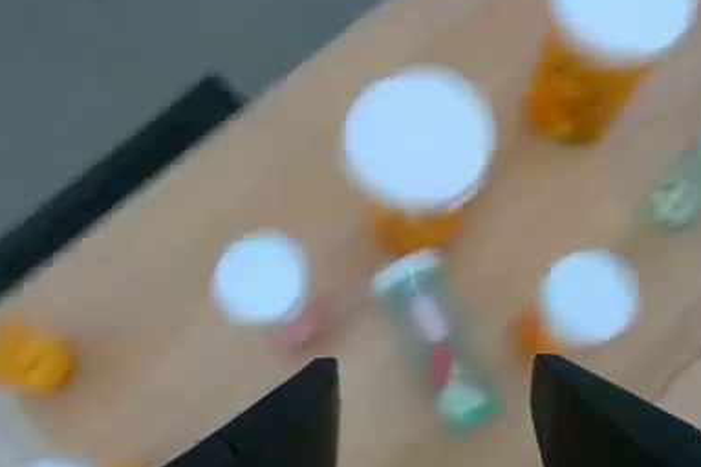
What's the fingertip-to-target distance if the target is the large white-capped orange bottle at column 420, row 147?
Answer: The large white-capped orange bottle at column 420, row 147 is 0.086m away.
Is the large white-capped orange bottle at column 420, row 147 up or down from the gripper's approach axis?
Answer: You'd move up.
